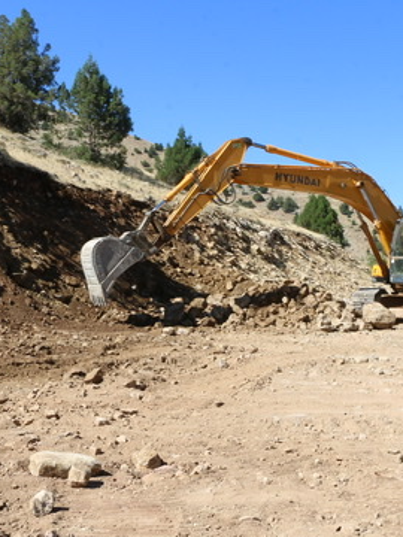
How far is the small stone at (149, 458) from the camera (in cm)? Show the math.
Opposite edges: (131, 459), (163, 459)
True span ≈ 27.7 cm
Span in pixels = 163 − 131 = 32 px
Focal length ≈ 760 px
Depth = focal length × true span ÷ span in pixels = 760 × 27.7 ÷ 32 = 657.9 cm
